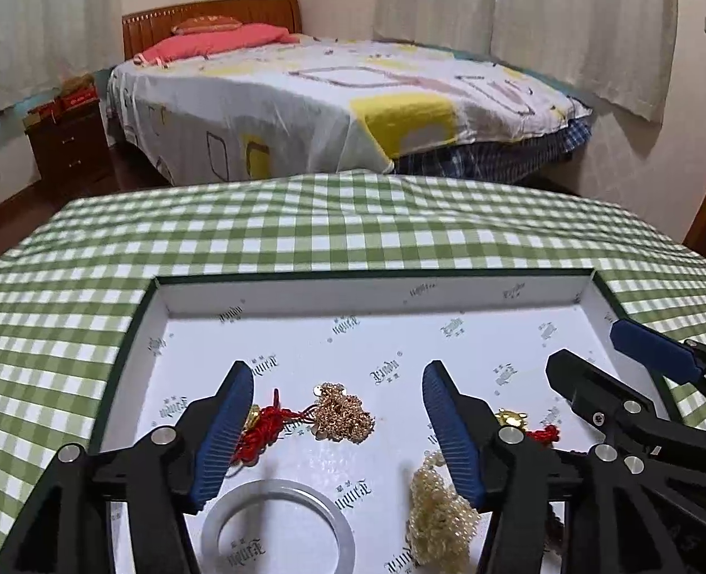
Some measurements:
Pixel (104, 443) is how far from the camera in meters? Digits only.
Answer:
0.122
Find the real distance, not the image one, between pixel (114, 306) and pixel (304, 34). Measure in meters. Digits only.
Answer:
2.740
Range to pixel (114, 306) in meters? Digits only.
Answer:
0.221
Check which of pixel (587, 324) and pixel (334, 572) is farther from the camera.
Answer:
pixel (587, 324)
